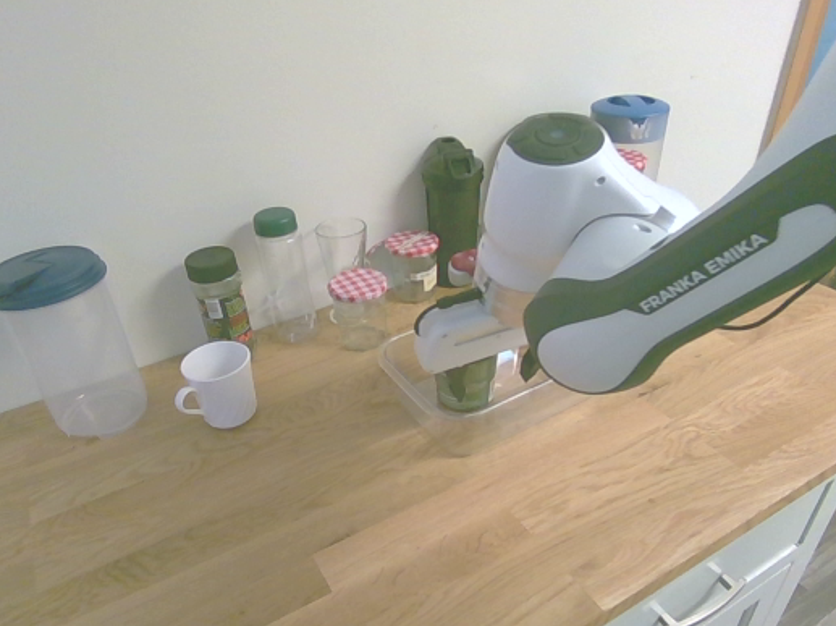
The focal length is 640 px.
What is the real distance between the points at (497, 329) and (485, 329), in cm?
1.4
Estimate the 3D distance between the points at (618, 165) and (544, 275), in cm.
10.8
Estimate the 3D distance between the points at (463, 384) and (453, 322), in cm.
12.9
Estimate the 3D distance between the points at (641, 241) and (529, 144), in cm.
10.7
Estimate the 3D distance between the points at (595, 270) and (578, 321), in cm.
4.0
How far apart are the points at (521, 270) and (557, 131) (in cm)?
11.4
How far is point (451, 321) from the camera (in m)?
0.594
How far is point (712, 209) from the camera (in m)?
0.358
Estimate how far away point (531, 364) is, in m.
0.733
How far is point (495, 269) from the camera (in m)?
0.550
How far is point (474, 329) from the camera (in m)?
0.610
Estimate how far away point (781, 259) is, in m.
0.339
